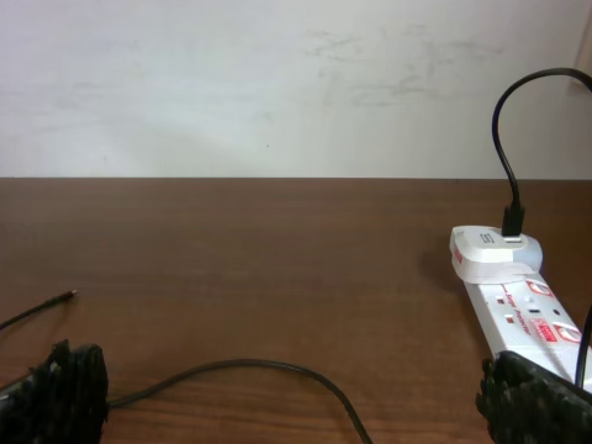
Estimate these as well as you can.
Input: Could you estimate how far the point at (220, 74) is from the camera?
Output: 56.5 centimeters
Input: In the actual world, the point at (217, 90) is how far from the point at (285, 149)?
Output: 13.0 centimeters
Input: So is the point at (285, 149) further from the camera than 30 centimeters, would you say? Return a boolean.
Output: true
